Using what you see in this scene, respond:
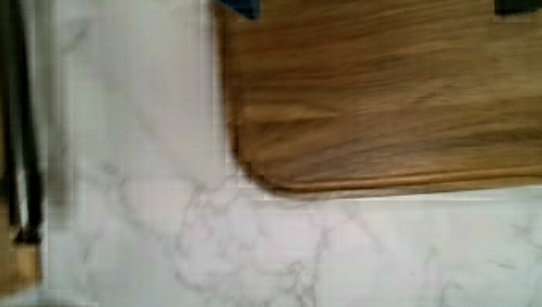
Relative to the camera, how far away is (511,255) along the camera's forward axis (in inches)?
14.71

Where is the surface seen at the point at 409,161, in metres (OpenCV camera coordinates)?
(0.105, 0.006, 0.371)

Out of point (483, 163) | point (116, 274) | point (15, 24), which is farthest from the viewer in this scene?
point (116, 274)

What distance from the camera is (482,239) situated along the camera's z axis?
14.80 inches

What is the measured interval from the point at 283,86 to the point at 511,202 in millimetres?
195

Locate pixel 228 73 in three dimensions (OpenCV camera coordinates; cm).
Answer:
(-3.4, -6.3, 39.0)

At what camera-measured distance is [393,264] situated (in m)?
0.383

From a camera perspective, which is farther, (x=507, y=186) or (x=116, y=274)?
(x=116, y=274)

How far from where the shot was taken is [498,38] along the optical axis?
1.194ft

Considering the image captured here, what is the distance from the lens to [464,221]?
14.85 inches

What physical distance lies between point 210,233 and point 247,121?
95mm

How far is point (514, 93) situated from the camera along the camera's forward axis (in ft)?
1.190

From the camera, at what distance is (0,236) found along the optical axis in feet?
1.221

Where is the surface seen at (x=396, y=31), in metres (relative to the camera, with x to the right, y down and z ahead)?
(0.096, -0.094, 0.372)

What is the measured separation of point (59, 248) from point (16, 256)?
0.033 m

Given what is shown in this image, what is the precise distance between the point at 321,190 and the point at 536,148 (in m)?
0.161

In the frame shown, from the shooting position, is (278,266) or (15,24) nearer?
(15,24)

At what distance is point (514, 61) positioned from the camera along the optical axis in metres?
0.363

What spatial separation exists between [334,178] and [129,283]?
188mm

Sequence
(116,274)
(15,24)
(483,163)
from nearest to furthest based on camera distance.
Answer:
(15,24) → (483,163) → (116,274)

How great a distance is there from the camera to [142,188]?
16.03 inches

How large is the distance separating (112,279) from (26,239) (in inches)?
3.99
